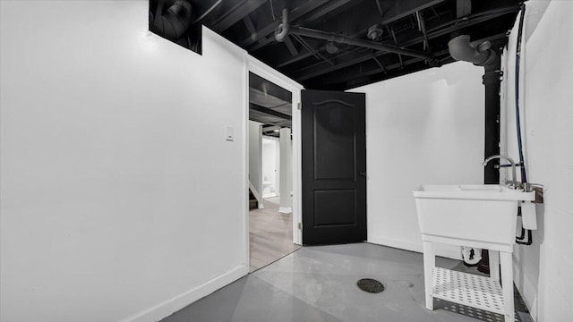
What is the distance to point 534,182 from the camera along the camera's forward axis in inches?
51.6

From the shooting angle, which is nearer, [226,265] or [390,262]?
[226,265]

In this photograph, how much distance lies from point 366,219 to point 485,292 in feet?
4.73

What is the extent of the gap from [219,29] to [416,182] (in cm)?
252

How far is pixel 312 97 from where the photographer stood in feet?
9.18

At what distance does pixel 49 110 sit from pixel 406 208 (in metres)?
3.05

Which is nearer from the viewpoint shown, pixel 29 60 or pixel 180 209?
pixel 29 60

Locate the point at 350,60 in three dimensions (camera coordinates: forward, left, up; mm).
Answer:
(2441, -691, 1086)

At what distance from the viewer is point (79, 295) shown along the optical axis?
3.67 feet

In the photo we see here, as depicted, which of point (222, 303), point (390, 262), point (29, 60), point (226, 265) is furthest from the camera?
point (390, 262)

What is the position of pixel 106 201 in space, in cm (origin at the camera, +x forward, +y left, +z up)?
(121, 96, -22)

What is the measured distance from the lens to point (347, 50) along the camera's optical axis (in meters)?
2.34

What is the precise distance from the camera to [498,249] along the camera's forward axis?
1.26m

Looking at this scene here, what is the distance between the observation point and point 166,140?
1.49 metres

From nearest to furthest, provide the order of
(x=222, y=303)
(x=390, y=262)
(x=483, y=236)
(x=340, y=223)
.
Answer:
(x=483, y=236), (x=222, y=303), (x=390, y=262), (x=340, y=223)

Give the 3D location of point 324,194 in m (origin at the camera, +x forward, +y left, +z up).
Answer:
(2.80, -0.47, -0.41)

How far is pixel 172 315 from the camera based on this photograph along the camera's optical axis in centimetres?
147

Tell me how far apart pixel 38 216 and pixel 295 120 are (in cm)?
238

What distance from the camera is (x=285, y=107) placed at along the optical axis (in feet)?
13.3

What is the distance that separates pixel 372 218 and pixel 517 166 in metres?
1.54

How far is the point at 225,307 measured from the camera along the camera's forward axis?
156 centimetres

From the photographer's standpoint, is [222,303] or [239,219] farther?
[239,219]

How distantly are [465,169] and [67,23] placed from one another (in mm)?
3179
